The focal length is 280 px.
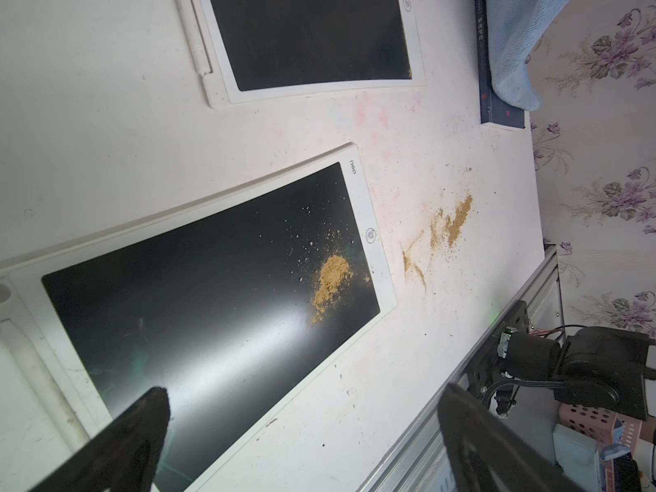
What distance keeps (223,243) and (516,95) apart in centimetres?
48.6

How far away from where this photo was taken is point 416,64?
31.1cm

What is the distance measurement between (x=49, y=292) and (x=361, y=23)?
30.1 cm

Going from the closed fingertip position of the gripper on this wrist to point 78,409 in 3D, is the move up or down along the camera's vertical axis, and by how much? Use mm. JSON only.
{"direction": "down", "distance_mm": 30}

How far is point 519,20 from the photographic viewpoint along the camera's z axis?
0.365 meters

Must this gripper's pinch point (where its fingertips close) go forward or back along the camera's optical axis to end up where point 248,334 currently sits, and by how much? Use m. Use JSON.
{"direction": "forward", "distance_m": 0.096}

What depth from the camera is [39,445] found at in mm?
123

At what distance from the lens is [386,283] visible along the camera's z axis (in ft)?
0.935

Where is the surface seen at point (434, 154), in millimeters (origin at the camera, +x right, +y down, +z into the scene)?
(125, -101, 338)

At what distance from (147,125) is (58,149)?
43 mm

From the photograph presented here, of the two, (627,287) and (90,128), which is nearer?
(90,128)

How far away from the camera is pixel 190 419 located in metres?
0.167

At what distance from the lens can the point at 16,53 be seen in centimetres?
11.4

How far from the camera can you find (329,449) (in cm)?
24.1

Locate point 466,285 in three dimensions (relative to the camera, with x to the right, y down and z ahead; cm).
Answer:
(18.7, 5.0, 39.5)

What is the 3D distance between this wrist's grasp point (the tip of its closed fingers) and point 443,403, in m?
0.047

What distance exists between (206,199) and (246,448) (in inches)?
6.49

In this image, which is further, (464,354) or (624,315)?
(624,315)

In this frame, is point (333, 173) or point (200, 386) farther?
point (333, 173)

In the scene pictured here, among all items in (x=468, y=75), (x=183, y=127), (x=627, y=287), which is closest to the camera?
(x=183, y=127)

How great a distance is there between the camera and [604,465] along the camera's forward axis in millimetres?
600

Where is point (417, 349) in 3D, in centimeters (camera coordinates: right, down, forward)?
(10.0, 11.0, 32.3)

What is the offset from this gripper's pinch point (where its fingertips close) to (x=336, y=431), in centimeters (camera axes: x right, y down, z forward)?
(1.5, 10.4, 15.1)

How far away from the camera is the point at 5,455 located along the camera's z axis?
0.116 m

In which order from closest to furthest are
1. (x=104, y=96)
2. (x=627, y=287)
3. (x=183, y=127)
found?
(x=104, y=96), (x=183, y=127), (x=627, y=287)

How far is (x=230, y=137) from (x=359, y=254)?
145 millimetres

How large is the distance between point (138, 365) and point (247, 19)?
220 millimetres
